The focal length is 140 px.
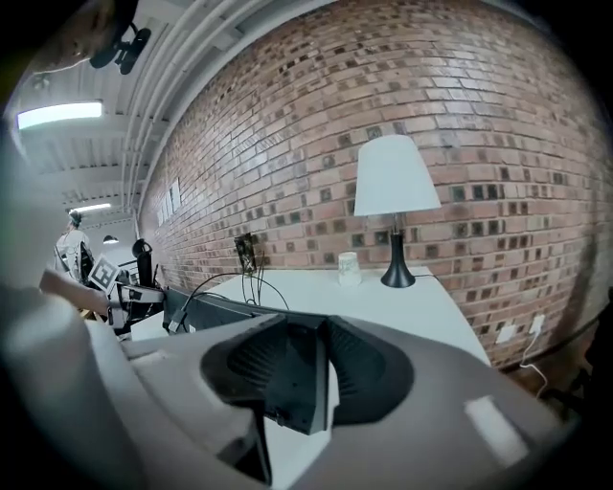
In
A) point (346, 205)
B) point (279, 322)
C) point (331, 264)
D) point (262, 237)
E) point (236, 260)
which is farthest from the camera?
point (236, 260)

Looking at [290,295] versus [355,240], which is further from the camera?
[355,240]

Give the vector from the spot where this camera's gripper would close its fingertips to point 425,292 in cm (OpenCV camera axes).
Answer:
(28.8, 6.2, 17.3)

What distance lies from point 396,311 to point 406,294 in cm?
7.5

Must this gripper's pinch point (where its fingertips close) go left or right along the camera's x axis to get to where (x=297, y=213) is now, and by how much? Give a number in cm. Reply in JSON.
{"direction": "left", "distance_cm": 3.6}

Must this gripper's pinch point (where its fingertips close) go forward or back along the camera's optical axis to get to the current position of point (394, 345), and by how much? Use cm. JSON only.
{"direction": "back", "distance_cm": 5.0}

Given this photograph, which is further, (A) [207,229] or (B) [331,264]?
(A) [207,229]

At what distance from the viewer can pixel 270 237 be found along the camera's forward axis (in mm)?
665

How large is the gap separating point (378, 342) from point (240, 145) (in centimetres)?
90.5

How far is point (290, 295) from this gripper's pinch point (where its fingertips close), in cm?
32.6

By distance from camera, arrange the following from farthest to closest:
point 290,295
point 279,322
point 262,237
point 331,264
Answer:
point 262,237 > point 331,264 > point 290,295 > point 279,322

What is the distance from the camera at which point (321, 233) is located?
1.814ft

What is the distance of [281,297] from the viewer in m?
0.410

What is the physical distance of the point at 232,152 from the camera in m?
0.675

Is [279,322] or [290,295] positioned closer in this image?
[279,322]

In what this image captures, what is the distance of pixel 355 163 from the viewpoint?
0.445 meters

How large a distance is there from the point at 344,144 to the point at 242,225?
2.007ft

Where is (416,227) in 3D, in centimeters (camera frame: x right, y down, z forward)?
(35.2, -5.6, 40.4)

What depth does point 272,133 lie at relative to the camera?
1.808 ft

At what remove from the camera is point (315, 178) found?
51.7 cm

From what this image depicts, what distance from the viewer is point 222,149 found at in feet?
2.317

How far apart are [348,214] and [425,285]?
12.88 inches

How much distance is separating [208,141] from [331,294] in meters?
1.204

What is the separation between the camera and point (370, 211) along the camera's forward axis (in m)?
0.294

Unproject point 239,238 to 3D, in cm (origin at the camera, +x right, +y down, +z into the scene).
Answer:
(-31.7, -2.6, 63.6)

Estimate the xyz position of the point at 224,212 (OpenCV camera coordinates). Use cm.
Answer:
(-49.9, -18.9, 78.6)

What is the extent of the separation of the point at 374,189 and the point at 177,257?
6.591 feet
